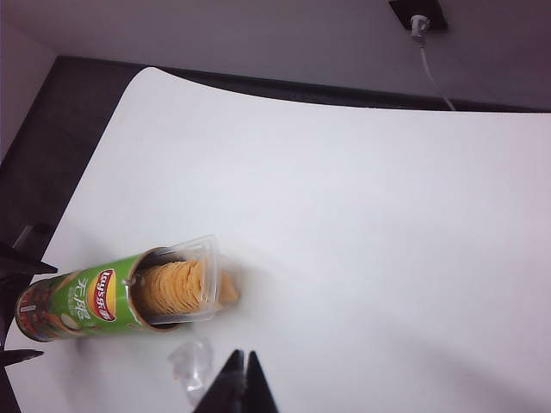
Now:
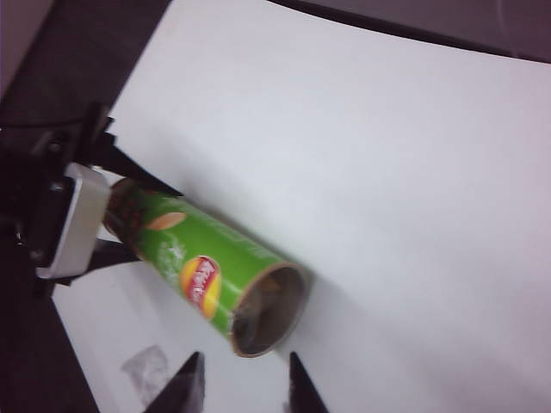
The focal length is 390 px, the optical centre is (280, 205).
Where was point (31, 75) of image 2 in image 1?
[10, 172]
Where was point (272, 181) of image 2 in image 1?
[214, 240]
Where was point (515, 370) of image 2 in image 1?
[436, 390]
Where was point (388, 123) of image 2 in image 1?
[307, 174]
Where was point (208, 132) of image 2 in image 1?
[157, 203]
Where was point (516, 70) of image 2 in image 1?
[403, 116]
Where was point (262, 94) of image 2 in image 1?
[202, 162]
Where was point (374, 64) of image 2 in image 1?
[291, 126]
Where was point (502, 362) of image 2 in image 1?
[424, 384]
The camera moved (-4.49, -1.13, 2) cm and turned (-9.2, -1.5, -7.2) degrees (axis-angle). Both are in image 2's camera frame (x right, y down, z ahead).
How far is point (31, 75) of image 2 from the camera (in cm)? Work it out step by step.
In image 1: (10, 172)
Lens distortion: small
Corrected for the turn = (10, 172) rotated by (9.2, 1.5, 7.2) degrees = (26, 75)
Shift in x = 26 - 31 = -5 px, too small to triangulate
Estimated depth ≈ 271.4 cm
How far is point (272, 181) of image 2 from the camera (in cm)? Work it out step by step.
In image 1: (214, 240)
Lens distortion: small
Corrected for the turn = (214, 240) rotated by (9.2, 1.5, 7.2) degrees = (225, 169)
Shift in x = 225 - 272 = -47 px
Pixels from centre = 225 - 280 = -55 px
Depth = (focal length · move right - pixels from centre · move ahead) / shift = (390 · (-4.49) - (-55) · 2) / (-47) = (-1751.1 - (-110)) / (-47) = -1641.1 / (-47) = 34.9 cm
